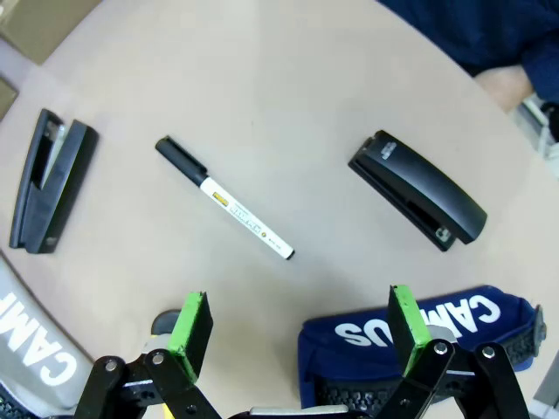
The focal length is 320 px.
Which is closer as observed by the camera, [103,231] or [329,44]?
[103,231]

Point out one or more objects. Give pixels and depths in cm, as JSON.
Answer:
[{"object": "black stapler", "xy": [418, 203], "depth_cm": 23.6}, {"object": "thin black-capped white marker", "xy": [225, 199], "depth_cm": 24.4}, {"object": "navy blue fabric pouch", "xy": [371, 353], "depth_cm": 20.0}]

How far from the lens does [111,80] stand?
247mm

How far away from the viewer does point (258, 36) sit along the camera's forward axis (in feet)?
0.88

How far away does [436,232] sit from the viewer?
261 millimetres

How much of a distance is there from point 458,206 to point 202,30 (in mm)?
274

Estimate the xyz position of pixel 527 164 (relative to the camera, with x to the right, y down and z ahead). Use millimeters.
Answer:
(288, -59, 290)

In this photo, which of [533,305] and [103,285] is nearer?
[103,285]

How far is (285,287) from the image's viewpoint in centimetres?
24.9

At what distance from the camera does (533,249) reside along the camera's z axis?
0.28m

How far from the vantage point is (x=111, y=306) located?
9.09 inches

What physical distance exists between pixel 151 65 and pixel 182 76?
0.03 metres

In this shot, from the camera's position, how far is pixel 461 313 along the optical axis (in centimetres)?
24.6

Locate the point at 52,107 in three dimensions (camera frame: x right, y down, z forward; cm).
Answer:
(-21.7, -10.3, 23.8)

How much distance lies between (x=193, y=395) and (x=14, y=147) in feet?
1.00

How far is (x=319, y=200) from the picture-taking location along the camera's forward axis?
258 millimetres

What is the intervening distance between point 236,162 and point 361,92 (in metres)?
0.13
